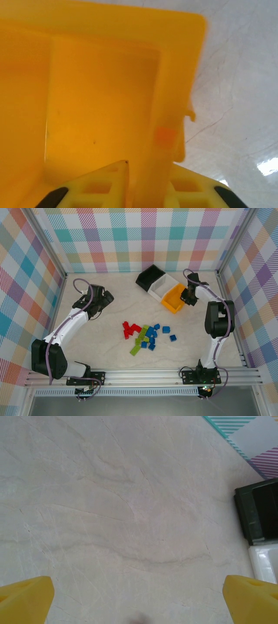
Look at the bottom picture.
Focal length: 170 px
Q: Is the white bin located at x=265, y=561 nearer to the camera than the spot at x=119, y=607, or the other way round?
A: the spot at x=119, y=607
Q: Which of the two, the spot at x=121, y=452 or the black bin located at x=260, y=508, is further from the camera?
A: the black bin located at x=260, y=508
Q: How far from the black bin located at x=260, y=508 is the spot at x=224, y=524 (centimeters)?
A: about 7.4 cm
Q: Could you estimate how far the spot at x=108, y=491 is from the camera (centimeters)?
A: about 26.4 cm
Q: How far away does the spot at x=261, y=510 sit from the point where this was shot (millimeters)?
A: about 337 mm
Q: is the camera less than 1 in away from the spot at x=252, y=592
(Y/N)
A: N
